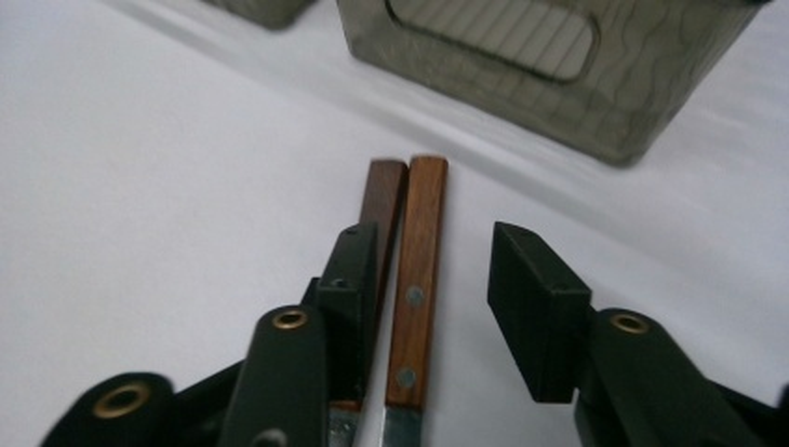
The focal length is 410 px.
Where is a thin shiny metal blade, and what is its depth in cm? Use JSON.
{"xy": [401, 419], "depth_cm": 12.8}
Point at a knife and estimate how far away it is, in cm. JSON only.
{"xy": [419, 246], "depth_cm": 15.3}
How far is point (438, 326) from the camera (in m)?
0.148
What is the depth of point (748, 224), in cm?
15.0
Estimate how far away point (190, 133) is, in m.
0.198
